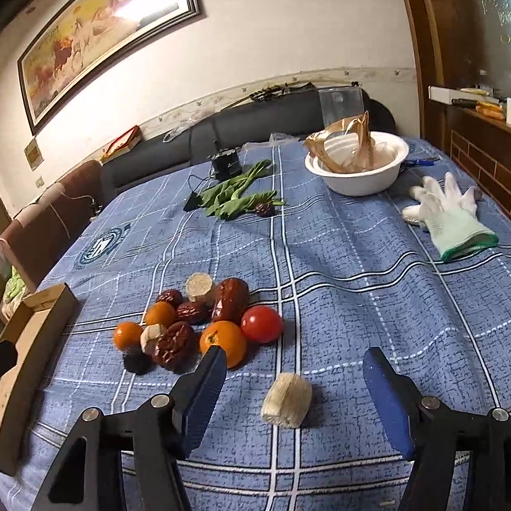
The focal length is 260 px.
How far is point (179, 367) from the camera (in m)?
0.189
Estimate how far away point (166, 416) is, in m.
0.066
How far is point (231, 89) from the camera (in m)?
1.143
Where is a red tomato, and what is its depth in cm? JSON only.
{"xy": [261, 323], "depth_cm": 17.9}
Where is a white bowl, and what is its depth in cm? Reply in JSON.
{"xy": [361, 184], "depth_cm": 29.6}
